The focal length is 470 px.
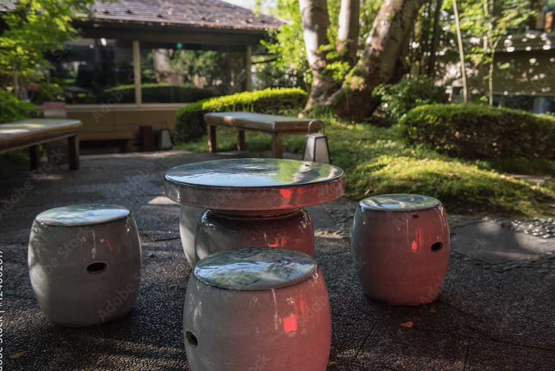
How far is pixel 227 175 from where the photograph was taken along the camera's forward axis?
2.80m

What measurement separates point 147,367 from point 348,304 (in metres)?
1.36

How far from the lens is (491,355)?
2530mm

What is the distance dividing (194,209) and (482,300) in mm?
2114

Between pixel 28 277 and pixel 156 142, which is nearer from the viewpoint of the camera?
pixel 28 277

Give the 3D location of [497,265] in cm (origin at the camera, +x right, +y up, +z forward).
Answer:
(180, -65, 382)

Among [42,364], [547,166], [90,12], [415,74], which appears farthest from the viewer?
[415,74]

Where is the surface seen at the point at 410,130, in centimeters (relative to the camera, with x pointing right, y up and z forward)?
(235, 98, 831)

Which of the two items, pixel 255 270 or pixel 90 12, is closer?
pixel 255 270

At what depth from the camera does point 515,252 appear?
13.5ft

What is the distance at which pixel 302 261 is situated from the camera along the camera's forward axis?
6.84ft

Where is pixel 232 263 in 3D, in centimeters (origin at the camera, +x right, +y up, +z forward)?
(-20, -35, 209)

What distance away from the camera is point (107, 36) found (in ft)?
44.9

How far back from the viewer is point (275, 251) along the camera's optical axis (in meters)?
2.24

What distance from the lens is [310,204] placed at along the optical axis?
2.49m

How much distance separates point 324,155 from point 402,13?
16.7 feet

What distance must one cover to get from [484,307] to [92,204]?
8.84 ft

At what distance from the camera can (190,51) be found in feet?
49.7

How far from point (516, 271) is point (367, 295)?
1374 millimetres

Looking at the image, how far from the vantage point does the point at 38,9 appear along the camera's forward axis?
9808 mm

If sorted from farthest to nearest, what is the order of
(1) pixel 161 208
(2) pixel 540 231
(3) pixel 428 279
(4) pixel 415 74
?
(4) pixel 415 74 → (1) pixel 161 208 → (2) pixel 540 231 → (3) pixel 428 279

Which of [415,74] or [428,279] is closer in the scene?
[428,279]

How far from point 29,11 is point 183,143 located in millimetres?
4479
